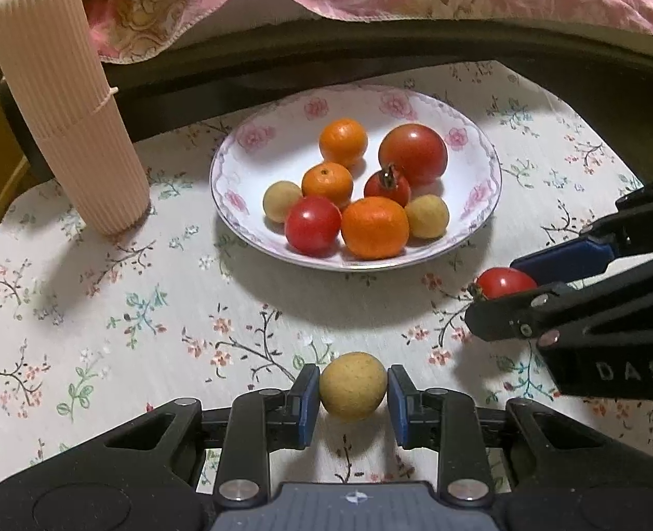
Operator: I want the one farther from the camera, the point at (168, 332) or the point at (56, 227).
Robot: The point at (56, 227).
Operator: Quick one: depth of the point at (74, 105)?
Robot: 174 mm.
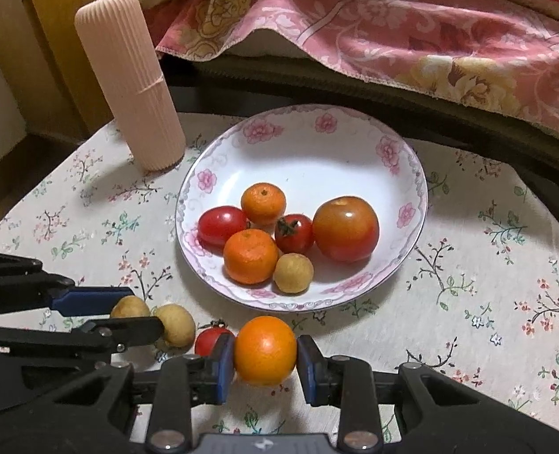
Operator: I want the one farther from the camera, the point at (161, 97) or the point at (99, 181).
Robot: The point at (99, 181).
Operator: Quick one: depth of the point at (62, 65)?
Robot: 529 mm.
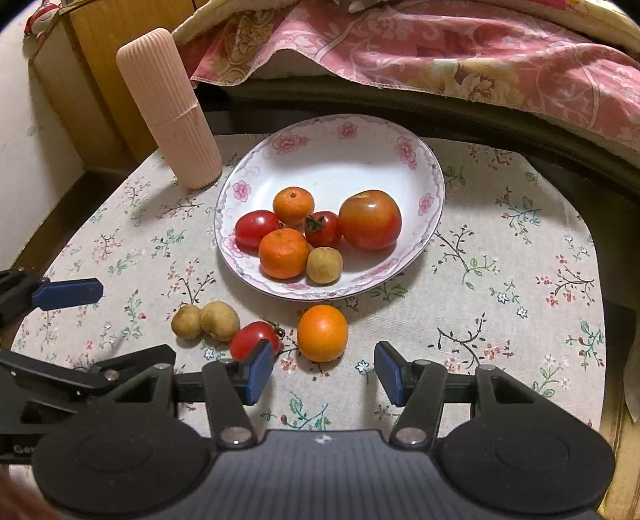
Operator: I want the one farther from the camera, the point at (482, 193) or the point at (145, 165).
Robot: The point at (145, 165).
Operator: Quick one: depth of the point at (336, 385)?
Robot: 176 mm.
